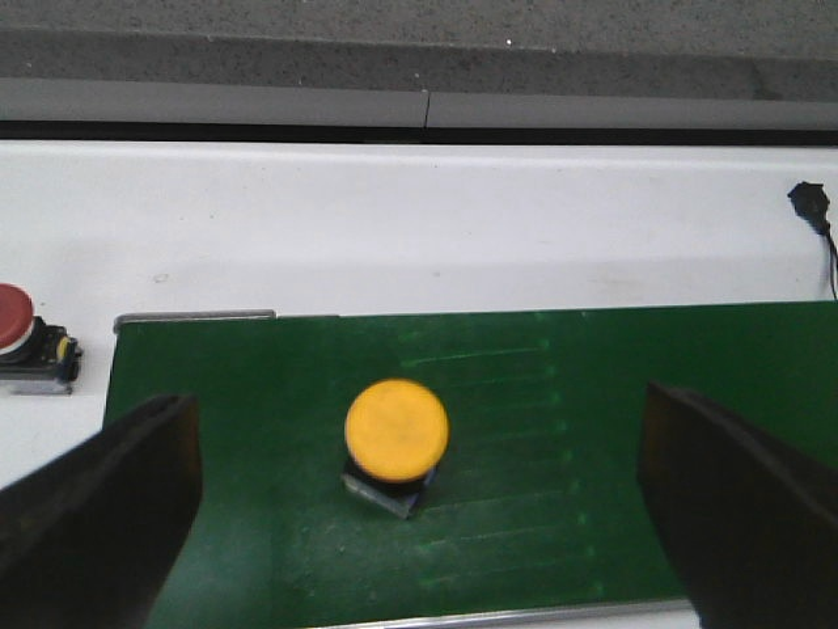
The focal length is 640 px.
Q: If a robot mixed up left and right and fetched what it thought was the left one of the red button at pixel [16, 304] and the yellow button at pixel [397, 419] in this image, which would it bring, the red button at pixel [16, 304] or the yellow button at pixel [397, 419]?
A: The yellow button.
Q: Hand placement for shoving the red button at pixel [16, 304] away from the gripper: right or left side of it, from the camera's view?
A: Right.
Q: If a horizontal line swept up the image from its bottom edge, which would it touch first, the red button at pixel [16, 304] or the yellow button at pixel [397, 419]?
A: The yellow button.
